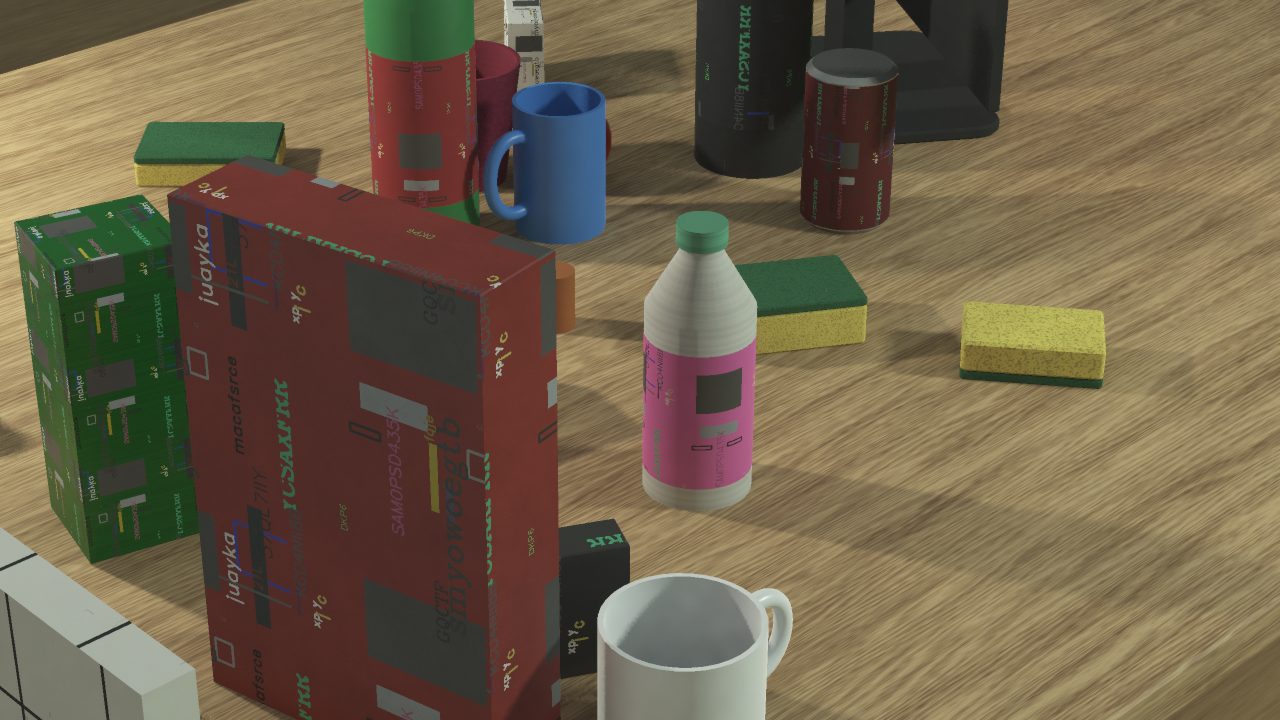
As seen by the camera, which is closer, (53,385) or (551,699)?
(551,699)

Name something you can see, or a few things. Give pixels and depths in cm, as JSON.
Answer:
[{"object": "box", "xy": [526, 38], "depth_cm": 193.8}, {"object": "sponge", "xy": [1032, 345], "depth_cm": 155.1}]

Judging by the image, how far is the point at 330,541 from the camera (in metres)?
1.172

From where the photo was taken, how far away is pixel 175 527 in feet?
4.560

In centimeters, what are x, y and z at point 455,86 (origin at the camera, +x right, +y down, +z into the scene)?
(-12.8, -18.9, 166.6)

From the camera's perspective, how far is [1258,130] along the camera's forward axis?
1932 millimetres

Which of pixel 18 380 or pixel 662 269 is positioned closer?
pixel 18 380

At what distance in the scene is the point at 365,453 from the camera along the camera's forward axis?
1.131 metres

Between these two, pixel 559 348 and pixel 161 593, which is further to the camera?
pixel 559 348

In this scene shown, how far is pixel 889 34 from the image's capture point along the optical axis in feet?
6.845

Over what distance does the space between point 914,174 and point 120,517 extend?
73.8cm

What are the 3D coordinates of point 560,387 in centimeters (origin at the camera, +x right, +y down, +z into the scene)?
(-5.1, 1.8, 155.6)

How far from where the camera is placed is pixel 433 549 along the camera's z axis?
113.1cm

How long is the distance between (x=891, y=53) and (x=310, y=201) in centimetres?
100.5

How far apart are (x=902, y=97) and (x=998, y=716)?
81.4 cm

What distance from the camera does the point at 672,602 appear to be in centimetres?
123.0

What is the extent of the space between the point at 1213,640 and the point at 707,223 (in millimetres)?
362

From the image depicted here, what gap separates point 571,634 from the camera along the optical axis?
1266mm
